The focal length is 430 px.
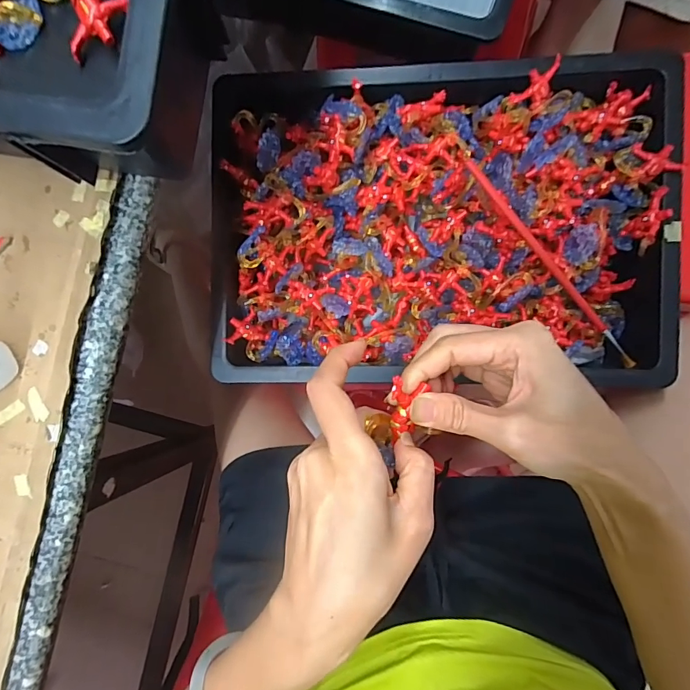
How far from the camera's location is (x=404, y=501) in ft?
0.69

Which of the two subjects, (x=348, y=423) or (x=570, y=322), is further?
(x=570, y=322)

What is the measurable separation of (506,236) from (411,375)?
0.893 ft

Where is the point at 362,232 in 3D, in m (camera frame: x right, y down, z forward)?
(0.017, -0.119, 0.483)

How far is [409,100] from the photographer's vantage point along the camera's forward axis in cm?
46.9

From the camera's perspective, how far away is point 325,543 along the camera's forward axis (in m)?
0.19

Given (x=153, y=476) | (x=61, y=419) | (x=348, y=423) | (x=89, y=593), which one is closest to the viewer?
(x=348, y=423)

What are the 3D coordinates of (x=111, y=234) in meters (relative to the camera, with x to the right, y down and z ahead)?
(-0.158, -0.073, 0.290)

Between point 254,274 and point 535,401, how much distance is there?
13.00 inches

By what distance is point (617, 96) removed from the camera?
463 millimetres

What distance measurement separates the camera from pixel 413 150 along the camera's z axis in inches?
18.46

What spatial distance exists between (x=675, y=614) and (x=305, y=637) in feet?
0.68

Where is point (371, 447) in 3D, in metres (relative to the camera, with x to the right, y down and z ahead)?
(0.012, 0.048, 0.196)

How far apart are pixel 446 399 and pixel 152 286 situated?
3.027 feet

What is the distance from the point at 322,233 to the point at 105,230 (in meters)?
0.23

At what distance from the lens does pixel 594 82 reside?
471mm

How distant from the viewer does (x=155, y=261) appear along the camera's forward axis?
97.2cm

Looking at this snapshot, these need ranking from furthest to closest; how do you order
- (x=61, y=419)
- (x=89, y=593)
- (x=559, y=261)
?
(x=89, y=593) → (x=559, y=261) → (x=61, y=419)

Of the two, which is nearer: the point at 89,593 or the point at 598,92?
the point at 598,92

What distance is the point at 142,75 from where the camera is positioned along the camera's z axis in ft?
0.61

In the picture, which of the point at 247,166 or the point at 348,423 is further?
the point at 247,166

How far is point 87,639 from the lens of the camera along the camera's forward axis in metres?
0.99

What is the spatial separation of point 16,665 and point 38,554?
0.270 feet
